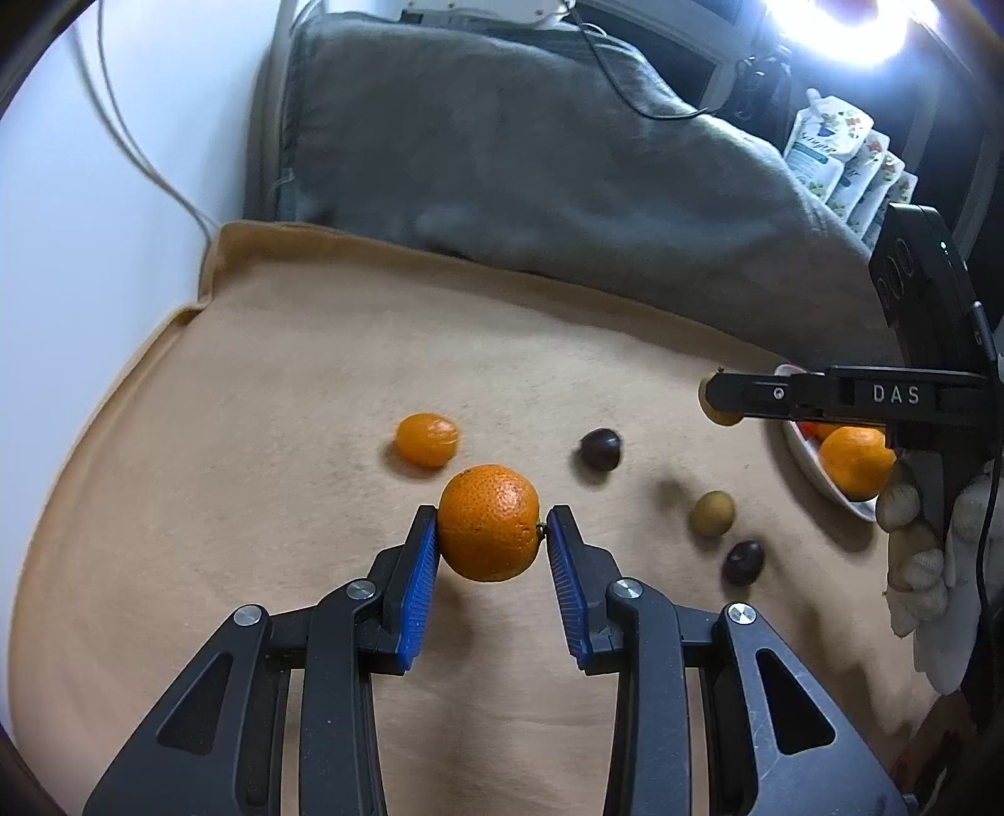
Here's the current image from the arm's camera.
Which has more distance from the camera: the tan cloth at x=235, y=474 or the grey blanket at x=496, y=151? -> The grey blanket lies farther out.
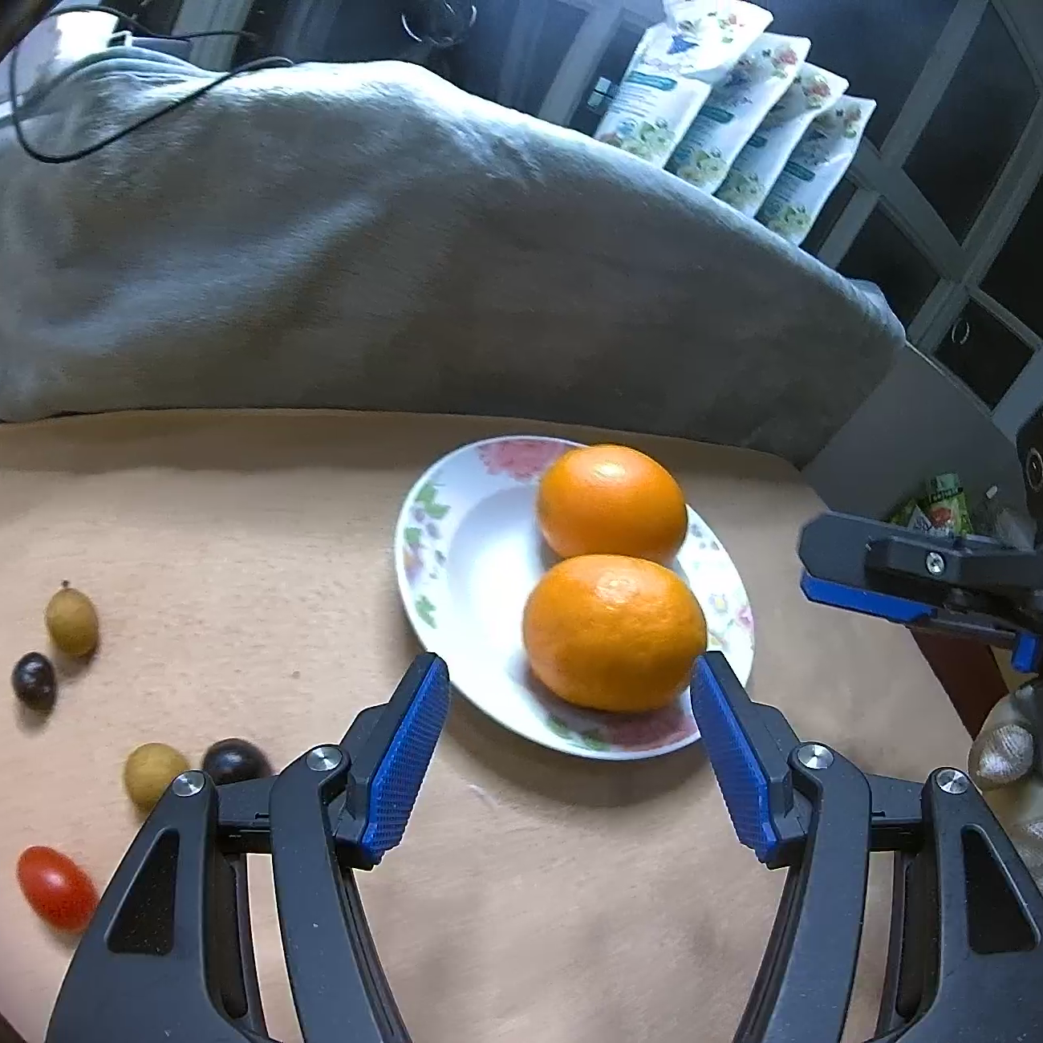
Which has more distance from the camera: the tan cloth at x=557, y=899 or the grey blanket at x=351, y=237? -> The grey blanket lies farther out.
